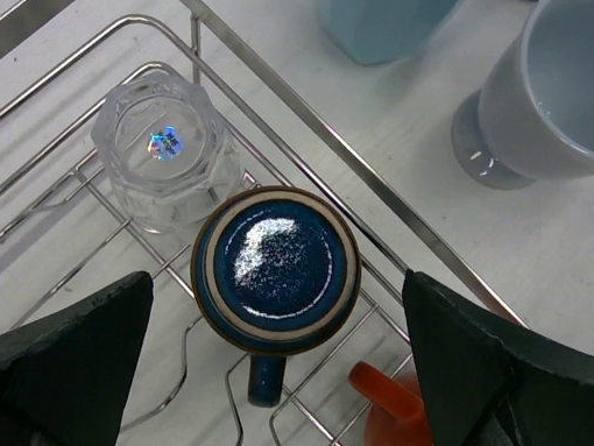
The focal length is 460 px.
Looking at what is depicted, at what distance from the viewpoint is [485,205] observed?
0.271 m

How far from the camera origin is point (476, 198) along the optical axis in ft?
0.891

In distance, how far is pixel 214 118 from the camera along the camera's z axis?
0.174m

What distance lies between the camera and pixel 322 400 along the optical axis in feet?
0.806

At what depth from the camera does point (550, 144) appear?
18.8 centimetres

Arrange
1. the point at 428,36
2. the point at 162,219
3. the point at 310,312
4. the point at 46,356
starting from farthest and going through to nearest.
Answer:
the point at 428,36
the point at 162,219
the point at 310,312
the point at 46,356

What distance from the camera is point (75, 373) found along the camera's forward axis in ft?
0.324

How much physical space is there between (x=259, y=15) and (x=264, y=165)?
0.096 metres

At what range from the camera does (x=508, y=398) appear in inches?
3.27

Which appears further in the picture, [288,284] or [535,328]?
[535,328]

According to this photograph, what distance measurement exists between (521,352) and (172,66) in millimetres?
250

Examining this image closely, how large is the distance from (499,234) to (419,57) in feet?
0.391

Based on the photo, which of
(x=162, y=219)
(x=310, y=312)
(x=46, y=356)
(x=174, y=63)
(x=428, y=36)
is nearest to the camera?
(x=46, y=356)

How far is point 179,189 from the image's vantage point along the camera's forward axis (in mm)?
170

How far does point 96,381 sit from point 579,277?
0.882 ft

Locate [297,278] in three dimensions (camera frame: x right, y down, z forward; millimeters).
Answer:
(0, 19, 153)

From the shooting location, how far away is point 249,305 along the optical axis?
150 mm

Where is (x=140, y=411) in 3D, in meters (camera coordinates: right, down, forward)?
(-0.084, 0.101, 0.240)

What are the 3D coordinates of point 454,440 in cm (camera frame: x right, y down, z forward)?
(3.7, 5.1, 10.5)

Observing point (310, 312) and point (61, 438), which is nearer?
point (61, 438)

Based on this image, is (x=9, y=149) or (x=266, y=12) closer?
(x=9, y=149)

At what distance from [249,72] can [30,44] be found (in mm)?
130

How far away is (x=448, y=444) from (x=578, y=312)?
0.202 m
